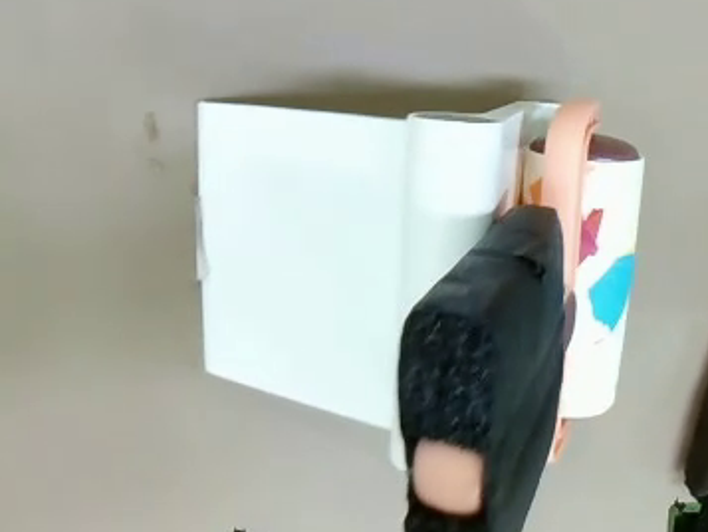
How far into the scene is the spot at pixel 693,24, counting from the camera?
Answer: Approximately 29.4 cm.
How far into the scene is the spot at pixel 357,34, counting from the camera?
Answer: Approximately 25.4 cm.
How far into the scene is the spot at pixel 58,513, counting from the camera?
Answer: Approximately 27.7 cm.
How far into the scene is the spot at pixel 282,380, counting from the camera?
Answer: Approximately 25.1 cm.
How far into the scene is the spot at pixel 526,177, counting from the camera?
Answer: Approximately 19.8 cm.
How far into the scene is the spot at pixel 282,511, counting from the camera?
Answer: Approximately 30.8 cm.
